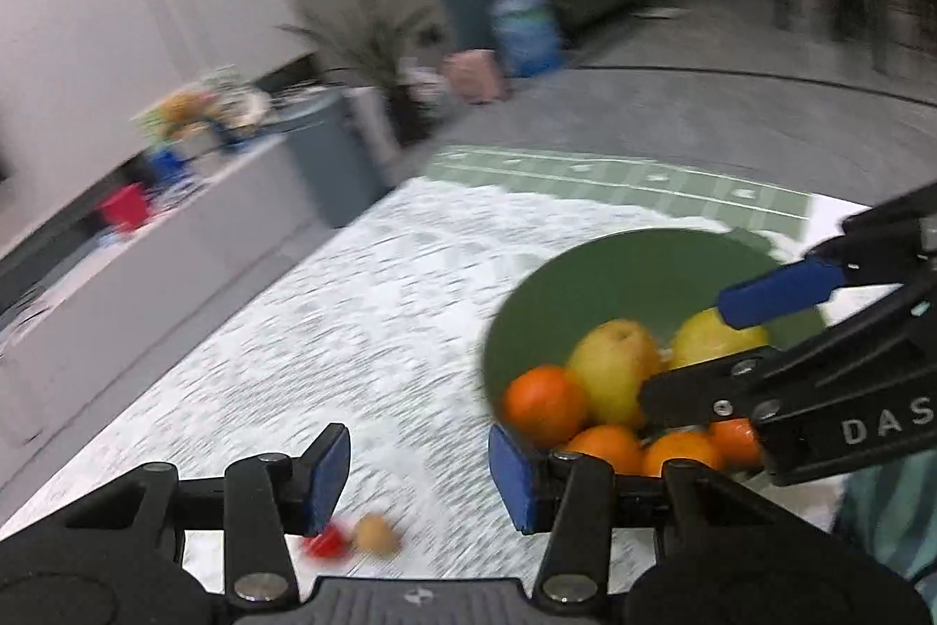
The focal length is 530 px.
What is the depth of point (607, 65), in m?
2.084
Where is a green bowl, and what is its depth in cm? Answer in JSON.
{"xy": [655, 279], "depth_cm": 31.8}
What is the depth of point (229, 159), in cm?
161.5
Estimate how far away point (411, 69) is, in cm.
201.6
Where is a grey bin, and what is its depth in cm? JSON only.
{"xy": [346, 183], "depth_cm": 156.7}
